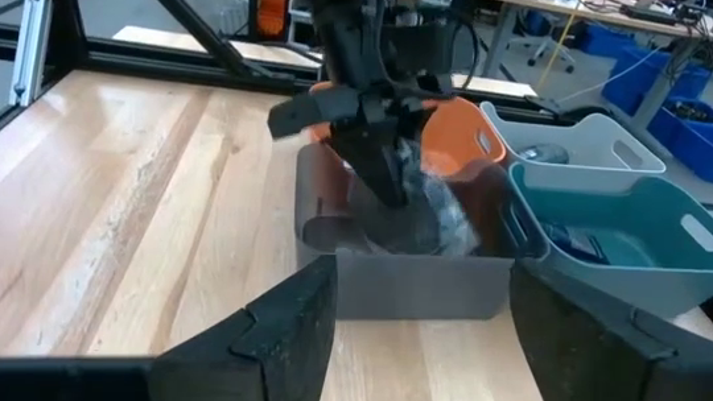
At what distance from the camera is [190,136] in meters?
0.51

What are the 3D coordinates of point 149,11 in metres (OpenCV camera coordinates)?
(-1.303, -1.200, 2.748)

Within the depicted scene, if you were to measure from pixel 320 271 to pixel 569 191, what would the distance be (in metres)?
0.42

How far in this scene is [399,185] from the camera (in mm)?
329

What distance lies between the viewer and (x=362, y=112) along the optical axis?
0.29m

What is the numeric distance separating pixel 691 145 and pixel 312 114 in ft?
9.97

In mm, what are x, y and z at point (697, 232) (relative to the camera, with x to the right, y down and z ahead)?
(338, 32, 400)

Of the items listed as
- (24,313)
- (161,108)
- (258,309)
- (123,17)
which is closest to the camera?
(258,309)

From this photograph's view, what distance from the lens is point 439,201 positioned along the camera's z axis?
335 mm

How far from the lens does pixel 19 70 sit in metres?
0.51

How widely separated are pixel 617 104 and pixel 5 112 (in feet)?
11.18

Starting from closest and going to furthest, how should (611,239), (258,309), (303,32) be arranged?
(258,309), (611,239), (303,32)

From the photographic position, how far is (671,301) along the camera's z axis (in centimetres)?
35.9

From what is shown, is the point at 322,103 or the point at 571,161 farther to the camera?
the point at 571,161

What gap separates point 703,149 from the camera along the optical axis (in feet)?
7.87

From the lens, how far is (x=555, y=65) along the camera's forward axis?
3522mm

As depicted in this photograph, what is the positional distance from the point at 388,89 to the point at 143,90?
1.343 ft

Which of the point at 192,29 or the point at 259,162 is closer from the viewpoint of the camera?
the point at 259,162

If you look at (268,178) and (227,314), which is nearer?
(227,314)

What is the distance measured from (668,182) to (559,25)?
12.370 feet

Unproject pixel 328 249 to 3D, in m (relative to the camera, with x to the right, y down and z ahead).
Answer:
(-0.025, 0.045, 0.396)

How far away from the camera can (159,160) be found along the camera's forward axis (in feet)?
1.52

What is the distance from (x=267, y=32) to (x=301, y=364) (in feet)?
8.59
